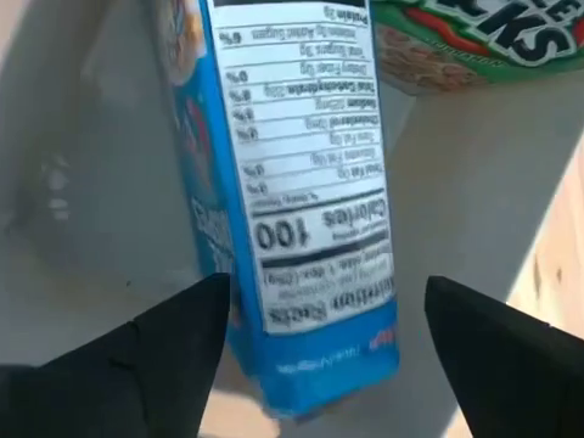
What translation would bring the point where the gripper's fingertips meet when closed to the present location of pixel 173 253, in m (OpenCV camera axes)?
(-0.059, -0.005, 0.048)

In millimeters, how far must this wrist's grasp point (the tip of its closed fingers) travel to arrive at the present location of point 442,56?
95

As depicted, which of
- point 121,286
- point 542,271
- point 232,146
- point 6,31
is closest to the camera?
point 232,146

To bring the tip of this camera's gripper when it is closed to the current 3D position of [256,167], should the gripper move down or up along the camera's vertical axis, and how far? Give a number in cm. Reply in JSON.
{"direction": "up", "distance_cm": 3.0}

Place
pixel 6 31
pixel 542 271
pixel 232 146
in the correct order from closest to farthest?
1. pixel 232 146
2. pixel 6 31
3. pixel 542 271

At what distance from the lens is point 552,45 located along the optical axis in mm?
118

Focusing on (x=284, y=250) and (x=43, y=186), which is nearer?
(x=284, y=250)

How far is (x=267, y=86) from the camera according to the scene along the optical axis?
0.08m

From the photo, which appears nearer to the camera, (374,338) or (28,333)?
(374,338)

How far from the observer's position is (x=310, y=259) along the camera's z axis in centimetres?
8.7

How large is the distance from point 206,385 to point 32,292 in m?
0.09

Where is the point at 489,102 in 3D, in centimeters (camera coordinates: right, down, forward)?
(7.7, -4.5, 15.1)

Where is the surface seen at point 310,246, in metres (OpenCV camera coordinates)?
(0.004, 0.006, 0.086)

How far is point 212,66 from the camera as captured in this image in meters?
0.08

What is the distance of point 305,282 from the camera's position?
8.7cm

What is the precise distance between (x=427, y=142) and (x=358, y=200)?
0.317ft

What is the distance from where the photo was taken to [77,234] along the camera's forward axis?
14.4 centimetres

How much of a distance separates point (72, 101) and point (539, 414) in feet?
0.51

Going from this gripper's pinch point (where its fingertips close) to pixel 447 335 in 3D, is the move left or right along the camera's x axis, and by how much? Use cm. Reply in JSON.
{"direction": "right", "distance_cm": 2.4}

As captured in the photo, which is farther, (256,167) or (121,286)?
(121,286)

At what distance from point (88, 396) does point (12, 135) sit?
0.12 meters

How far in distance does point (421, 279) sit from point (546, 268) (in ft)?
0.45

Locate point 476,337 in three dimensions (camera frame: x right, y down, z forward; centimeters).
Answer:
(3.8, 2.5, 8.1)

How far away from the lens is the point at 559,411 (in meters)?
0.06

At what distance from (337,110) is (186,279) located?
0.10m

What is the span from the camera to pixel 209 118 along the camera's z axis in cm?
8.0

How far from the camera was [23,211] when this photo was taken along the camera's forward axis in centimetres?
13.6
